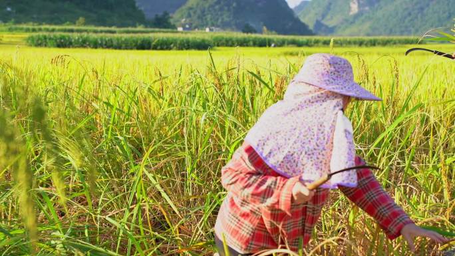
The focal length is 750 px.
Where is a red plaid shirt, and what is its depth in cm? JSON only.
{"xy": [277, 211], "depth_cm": 301.9}
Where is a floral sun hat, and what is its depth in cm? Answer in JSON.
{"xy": [311, 124], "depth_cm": 288.7}
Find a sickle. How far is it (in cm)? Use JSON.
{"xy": [330, 175], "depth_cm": 241.5}
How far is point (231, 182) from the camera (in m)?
2.989
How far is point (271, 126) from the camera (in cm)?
293.0
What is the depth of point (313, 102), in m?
2.934
